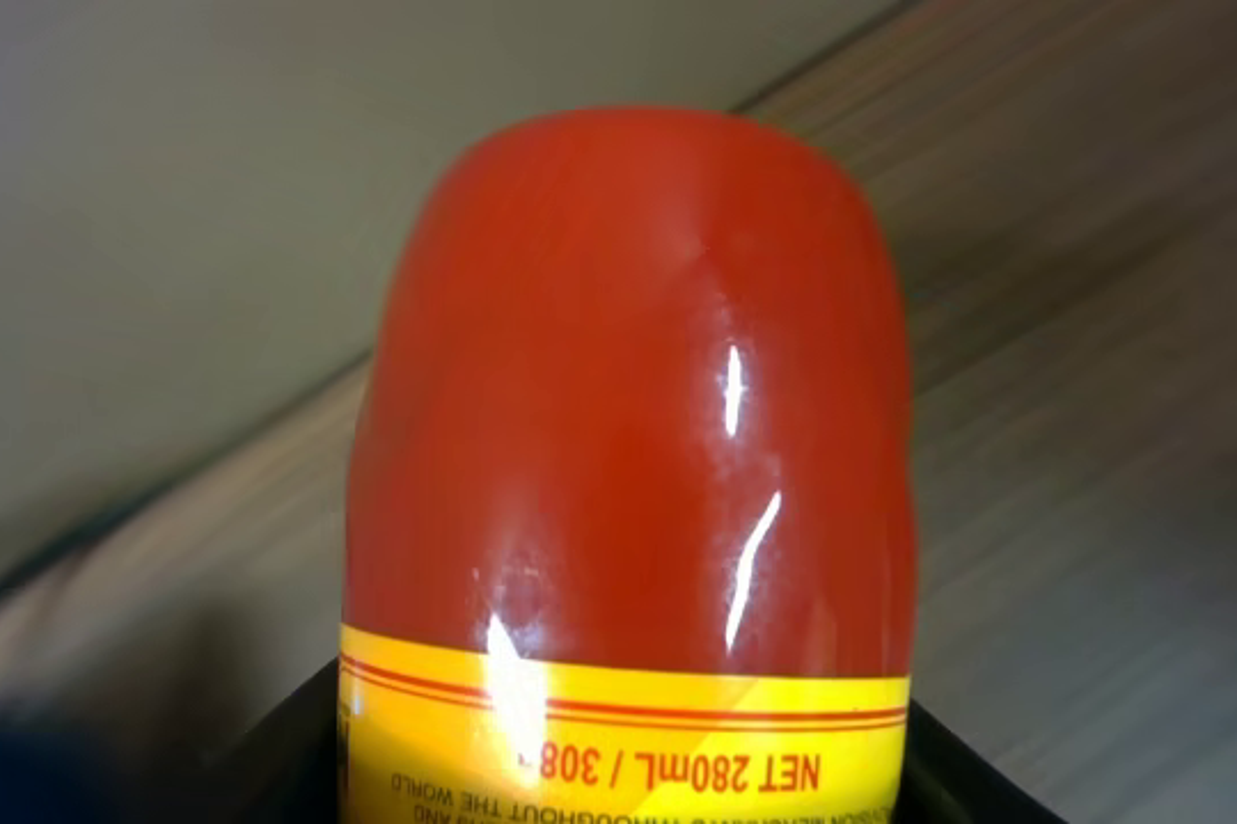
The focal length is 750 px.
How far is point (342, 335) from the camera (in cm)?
25.3
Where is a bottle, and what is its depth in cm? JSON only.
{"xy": [628, 607], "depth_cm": 6.2}
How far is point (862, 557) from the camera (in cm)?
6.8
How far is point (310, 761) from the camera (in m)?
0.069
